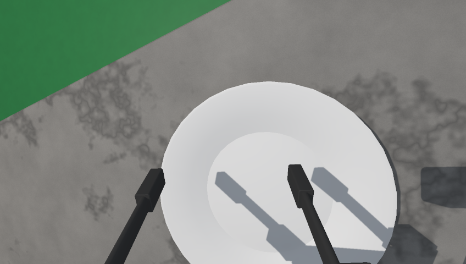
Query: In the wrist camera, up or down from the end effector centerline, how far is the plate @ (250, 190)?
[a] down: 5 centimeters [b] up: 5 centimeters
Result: [a]
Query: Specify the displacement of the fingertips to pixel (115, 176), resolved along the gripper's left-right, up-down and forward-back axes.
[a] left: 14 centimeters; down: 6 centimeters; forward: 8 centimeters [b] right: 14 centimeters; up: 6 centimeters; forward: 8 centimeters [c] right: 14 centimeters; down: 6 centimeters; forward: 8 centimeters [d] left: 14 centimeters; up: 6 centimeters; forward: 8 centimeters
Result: [a]
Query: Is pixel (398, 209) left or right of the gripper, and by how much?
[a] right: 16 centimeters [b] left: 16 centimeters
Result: [a]
